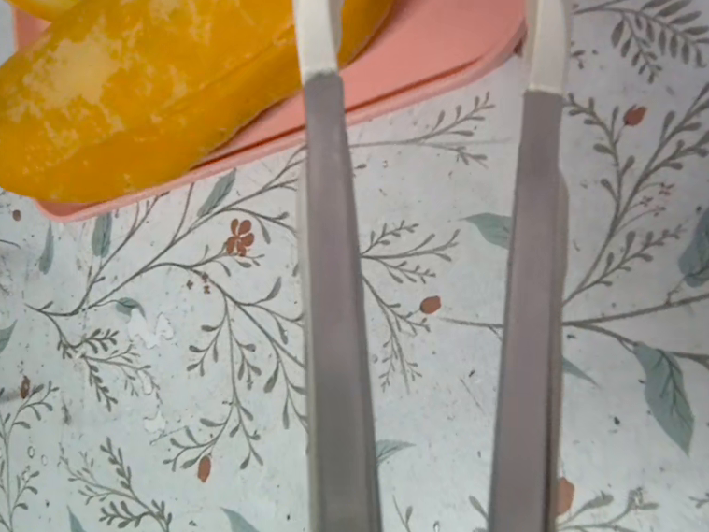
Where in the image can you see a long loaf? It may not be in the frame, in which case answer null.
column 178, row 39
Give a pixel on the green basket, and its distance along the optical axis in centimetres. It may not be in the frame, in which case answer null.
null
distance from camera to pixel column 625, row 401? [centimetres] Leave out the unit.
17.5
What depth would a depth sensor at the camera report for pixel column 218, row 165? [centimetres] Leave out the unit.
26.1
